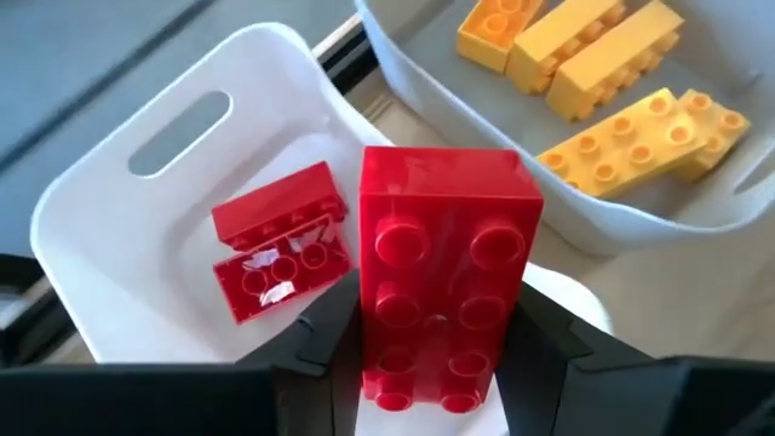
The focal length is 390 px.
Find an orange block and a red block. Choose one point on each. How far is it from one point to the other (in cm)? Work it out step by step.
Orange block: pixel (477, 30), depth ≈ 22.3 cm
Red block: pixel (451, 199), depth ≈ 6.7 cm
Difference across the image ≈ 11.2 cm
Depth difference = 22.3 − 6.7 = 15.6 cm
Distance = √(difference across the image² + depth difference²) = √(11.2² + 15.6²) = 19.2 cm
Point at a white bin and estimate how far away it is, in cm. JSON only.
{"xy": [719, 30], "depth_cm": 20.2}
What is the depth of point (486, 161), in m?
0.078
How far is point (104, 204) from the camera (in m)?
0.179
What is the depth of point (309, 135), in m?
0.237
